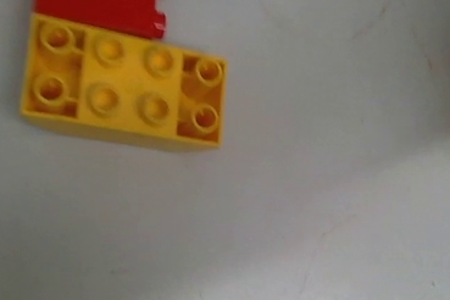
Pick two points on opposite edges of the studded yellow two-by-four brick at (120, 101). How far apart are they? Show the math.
Actual span ~ 3.4 cm
Endpoints: (112, 140), (135, 38)
Span in pixels = sqrt((135 - 112)**2 + (140 - 38)**2) = 105 px
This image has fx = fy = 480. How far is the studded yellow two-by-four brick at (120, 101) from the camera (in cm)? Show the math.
Depth = focal length * actual span / span in pixels = 480 * 3.4 / 105 = 15.5 cm
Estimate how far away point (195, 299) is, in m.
0.176
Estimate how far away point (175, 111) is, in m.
0.158
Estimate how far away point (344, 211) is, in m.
0.203
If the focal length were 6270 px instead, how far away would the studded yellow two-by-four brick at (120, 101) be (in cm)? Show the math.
Depth = focal length * actual span / span in pixels = 6270 * 3.4 / 105 = 203.0 cm
